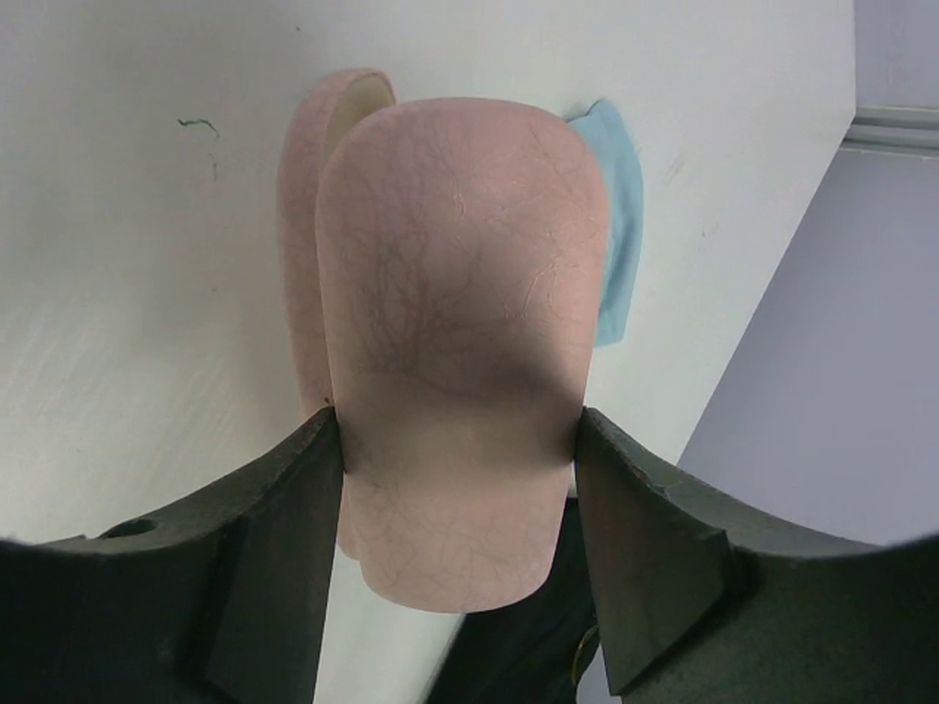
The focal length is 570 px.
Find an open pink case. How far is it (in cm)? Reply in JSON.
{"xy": [449, 323], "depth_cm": 11.4}
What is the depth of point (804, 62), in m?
0.43
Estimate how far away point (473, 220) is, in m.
0.11
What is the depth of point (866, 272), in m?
0.56
